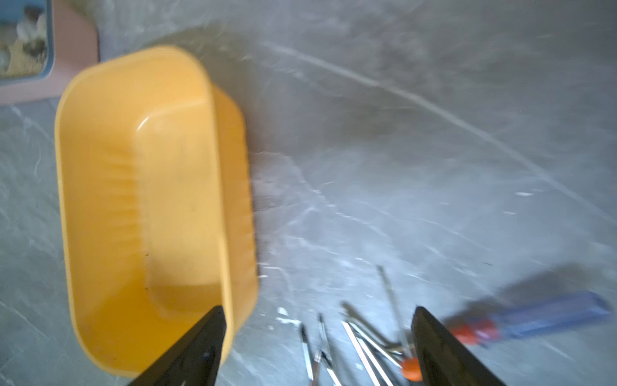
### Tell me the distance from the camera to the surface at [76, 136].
20.3cm

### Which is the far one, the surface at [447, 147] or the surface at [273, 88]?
The surface at [273, 88]

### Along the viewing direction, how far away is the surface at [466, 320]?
18.1cm

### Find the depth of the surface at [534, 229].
17.0cm

